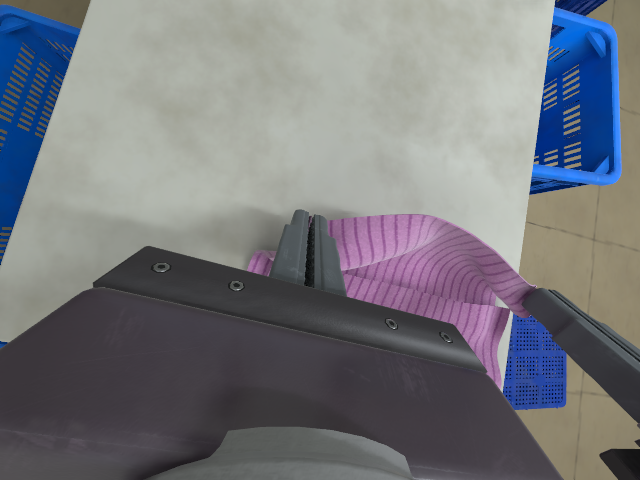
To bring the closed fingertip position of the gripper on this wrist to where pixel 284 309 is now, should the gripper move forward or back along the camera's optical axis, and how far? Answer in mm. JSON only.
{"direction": "back", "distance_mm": 121}

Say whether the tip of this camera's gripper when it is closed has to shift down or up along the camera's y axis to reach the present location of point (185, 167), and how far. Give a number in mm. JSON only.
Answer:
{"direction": "up", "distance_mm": 61}

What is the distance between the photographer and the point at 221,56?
0.238 metres

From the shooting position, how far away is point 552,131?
61.3 centimetres

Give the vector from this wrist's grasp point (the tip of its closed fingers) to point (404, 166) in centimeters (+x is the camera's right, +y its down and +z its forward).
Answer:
(11.1, -7.6, 8.5)

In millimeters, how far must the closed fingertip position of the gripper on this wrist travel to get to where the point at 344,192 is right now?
90

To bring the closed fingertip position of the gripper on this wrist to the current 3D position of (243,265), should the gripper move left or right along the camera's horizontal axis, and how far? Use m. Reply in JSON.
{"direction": "left", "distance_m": 0.068}

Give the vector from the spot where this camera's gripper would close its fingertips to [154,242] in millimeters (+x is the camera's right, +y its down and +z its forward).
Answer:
(-149, 14, 32)

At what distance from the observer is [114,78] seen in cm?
21.8

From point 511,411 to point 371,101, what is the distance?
0.294 meters

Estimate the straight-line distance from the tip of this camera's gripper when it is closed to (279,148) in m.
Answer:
0.110

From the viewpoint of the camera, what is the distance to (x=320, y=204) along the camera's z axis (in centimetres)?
24.9

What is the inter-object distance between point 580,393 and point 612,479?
1.575 feet

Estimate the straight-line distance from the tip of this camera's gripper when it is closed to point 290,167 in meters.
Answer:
0.092

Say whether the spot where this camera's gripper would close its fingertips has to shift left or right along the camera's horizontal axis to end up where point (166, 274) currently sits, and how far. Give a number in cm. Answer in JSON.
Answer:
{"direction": "left", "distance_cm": 3.1}

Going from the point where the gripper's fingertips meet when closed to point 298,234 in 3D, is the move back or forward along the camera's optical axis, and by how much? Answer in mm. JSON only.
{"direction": "back", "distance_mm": 50}

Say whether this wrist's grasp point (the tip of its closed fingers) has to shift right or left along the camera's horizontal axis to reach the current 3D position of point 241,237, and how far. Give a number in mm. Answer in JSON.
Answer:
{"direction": "left", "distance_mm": 70}

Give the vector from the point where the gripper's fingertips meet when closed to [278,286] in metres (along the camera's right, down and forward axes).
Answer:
(-0.003, 0.026, -0.113)

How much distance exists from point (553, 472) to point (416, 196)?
0.253 metres

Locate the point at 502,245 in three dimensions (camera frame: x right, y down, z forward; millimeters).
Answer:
(233, 7, 289)
